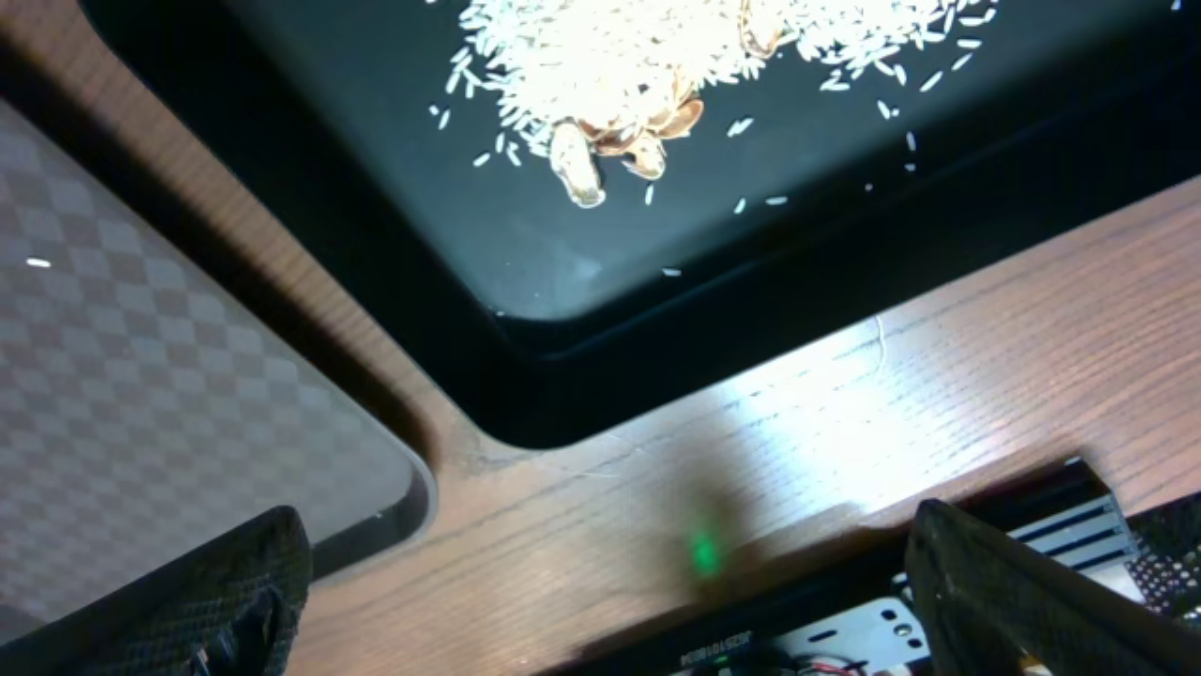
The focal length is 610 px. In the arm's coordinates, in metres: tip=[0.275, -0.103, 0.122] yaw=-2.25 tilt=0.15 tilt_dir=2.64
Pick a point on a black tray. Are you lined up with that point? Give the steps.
Black tray: at (511, 282)
Spot straight below the gripper: (586, 225)
Gap right in the image: about -0.028 m
Gap up in the image: about -0.023 m
Image right, in the arm's axes = (cos(yaw), sin(yaw)) = (cos(-2.25), sin(-2.25)) = (-0.628, -0.778)
Image up, in the arm's axes = (-sin(yaw), cos(yaw)) = (0.778, -0.628)
Move = gap right * image right + gap up * image up = -0.028 * (-0.628, -0.778) + (-0.023) * (0.778, -0.628) = (0.000, 0.036) m
Goal = tip + move = (0.275, -0.103) + (0.000, 0.036) = (0.275, -0.067) m
Distance to move = sqrt(0.000^2 + 0.036^2) = 0.036 m
Lined up (within 0.02 m)? 0.036 >= 0.02, so no
